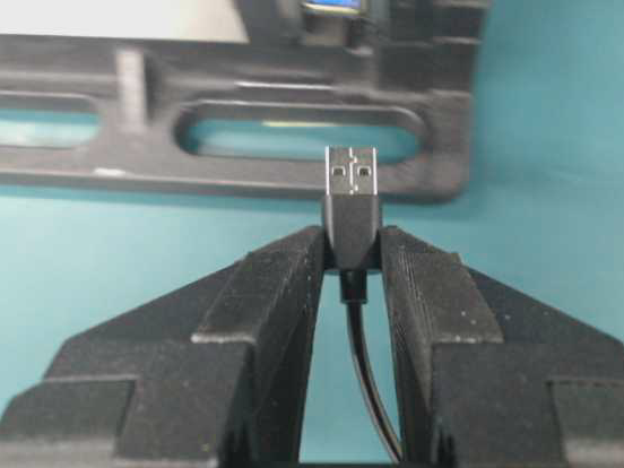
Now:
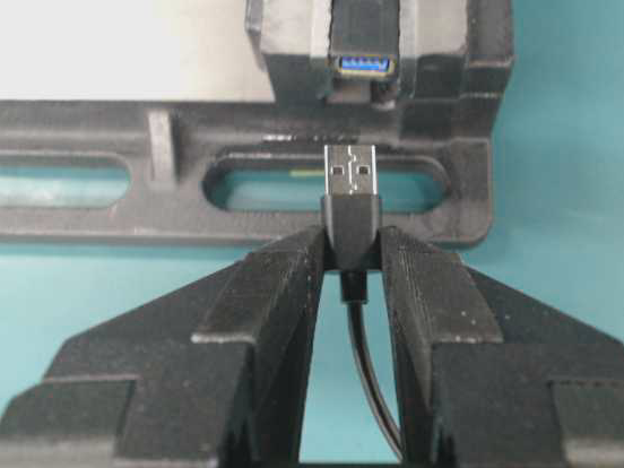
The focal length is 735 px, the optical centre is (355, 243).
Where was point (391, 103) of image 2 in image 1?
[365, 48]
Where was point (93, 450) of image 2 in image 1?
on the gripper
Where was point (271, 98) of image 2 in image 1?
[242, 37]
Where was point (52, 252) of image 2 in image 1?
[20, 194]
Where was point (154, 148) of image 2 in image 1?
[126, 91]
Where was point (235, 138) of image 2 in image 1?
[208, 83]
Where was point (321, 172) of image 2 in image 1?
[296, 122]
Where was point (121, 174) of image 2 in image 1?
[93, 117]
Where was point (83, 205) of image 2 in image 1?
[53, 147]
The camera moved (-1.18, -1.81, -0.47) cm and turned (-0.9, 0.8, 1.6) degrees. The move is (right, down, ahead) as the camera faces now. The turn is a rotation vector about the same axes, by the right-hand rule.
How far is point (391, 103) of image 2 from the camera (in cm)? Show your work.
Match in image 1: (365, 48)
Lens distortion: small
Without the rotation = (365, 48) rotated by (0.9, -0.8, -1.6) degrees = (349, 36)
Parallax in y = 36 - 103 = -67 px
Pixels from centre = 36 - 243 = -207 px
Depth = (focal length * move down - pixels from centre * move ahead) / parallax = (735 * (-1.81) - (-207) * (-0.47)) / (-67) = (-1330.35 - 97.29) / (-67) = -1427.64 / (-67) = 21.3 cm
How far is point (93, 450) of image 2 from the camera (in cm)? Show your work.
Match in image 1: it moves with the camera, so can't triangulate
Depth by eye ~ 6.9 cm
